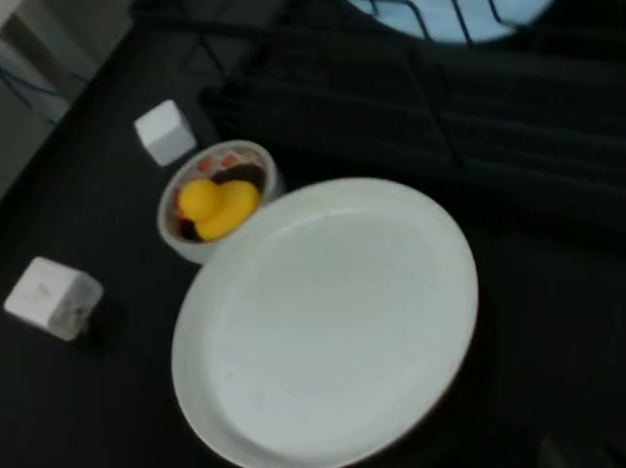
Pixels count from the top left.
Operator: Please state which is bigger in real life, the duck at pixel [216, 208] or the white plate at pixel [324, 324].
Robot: The white plate
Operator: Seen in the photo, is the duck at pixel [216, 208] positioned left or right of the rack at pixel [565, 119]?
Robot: Left
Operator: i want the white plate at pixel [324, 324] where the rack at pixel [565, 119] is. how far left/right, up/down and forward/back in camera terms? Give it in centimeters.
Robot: Right: 13.6 cm; up: 11.8 cm; back: 0.7 cm
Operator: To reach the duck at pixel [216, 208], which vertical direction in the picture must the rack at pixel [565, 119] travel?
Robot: Down
